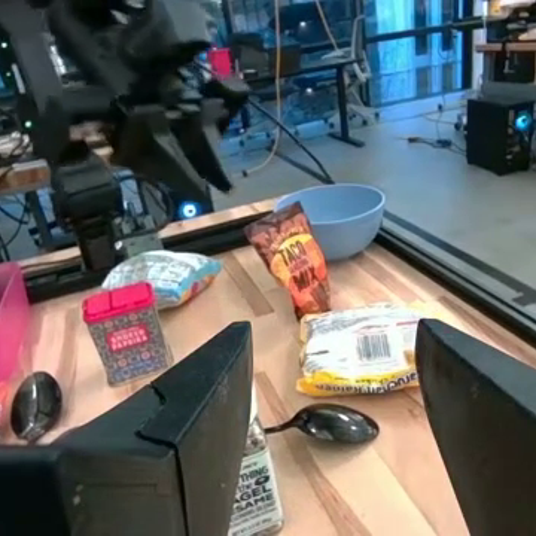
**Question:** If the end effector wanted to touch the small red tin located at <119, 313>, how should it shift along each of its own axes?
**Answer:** 17.6 cm to the left, 14.4 cm down, 30.5 cm forward

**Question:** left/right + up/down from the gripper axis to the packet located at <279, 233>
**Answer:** 3.2 cm to the left, 9.5 cm down

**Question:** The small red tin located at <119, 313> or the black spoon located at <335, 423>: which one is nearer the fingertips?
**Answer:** The black spoon

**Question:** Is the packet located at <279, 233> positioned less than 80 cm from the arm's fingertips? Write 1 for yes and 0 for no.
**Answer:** 1

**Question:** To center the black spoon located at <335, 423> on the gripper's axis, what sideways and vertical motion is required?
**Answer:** 1.7 cm to the right, 18.8 cm down

